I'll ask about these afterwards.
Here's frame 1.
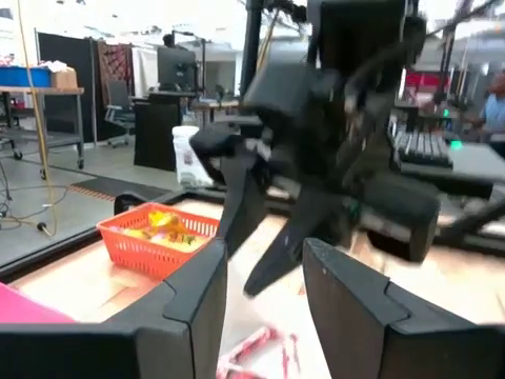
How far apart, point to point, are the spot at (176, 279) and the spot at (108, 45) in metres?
5.66
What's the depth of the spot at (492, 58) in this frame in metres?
3.52
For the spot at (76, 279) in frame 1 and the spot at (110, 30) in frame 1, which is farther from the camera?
spot at (110, 30) in frame 1
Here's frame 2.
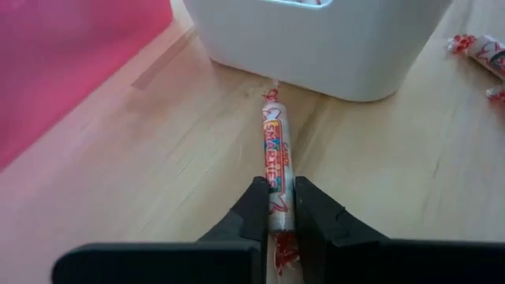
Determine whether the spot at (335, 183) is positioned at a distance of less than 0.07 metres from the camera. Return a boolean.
false
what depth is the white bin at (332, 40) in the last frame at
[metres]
0.11
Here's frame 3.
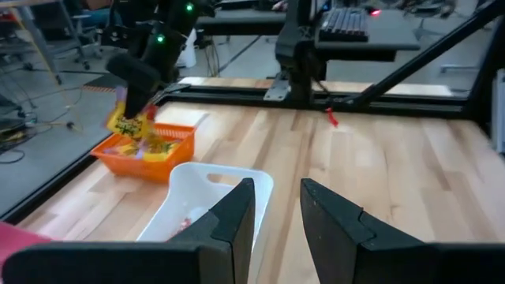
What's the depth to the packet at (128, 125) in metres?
0.42
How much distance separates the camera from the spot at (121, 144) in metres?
0.48
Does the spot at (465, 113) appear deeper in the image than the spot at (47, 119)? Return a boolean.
false
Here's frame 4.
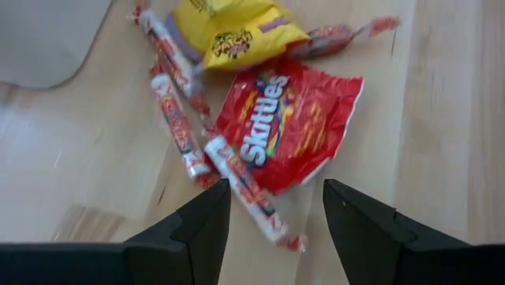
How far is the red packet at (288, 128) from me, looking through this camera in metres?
0.14
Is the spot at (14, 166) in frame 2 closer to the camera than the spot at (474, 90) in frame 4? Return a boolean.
true
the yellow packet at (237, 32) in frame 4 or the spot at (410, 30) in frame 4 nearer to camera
yellow packet at (237, 32) in frame 4
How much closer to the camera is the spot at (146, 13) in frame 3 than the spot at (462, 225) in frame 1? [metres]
0.21
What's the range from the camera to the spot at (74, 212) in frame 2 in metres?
0.12
